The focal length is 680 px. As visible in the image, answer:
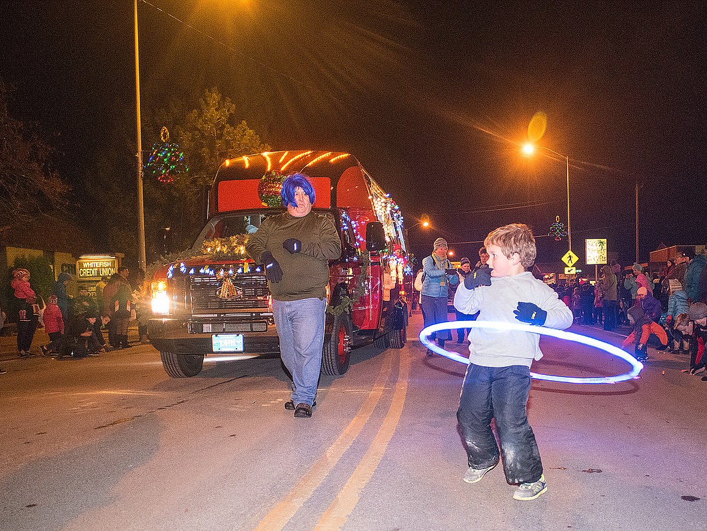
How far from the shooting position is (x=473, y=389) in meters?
4.49

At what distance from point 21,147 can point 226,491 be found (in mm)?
20659

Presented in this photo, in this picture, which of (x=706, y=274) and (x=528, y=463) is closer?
(x=528, y=463)

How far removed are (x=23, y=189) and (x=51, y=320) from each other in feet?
32.4

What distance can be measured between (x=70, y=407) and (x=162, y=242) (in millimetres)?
3475

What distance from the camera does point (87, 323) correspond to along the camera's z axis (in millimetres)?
14526

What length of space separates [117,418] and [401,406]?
2.94m

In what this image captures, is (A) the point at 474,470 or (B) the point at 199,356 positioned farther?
(B) the point at 199,356

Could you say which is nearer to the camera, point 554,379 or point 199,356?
point 554,379

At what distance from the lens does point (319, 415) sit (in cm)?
696

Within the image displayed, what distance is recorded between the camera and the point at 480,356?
4.49m

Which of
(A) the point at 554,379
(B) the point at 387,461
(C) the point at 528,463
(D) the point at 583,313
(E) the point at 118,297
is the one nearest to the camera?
(C) the point at 528,463

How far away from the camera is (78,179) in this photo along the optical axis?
35329 millimetres

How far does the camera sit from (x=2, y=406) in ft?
26.3

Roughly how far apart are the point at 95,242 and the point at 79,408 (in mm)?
28713

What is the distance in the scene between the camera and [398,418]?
6752 mm

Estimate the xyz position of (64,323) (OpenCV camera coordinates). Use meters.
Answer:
(-7.04, 1.40, 16.74)

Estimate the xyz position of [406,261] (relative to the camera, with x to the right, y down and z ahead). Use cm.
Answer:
(129, -10, 1647)

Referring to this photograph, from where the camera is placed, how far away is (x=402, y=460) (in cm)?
522

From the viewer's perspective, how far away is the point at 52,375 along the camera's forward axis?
36.6ft

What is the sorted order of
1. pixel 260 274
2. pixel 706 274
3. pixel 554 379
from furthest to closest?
pixel 706 274 > pixel 260 274 > pixel 554 379

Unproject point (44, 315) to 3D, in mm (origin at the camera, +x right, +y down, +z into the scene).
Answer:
(-6854, 1103, 15286)

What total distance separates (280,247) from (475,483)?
3.21 meters
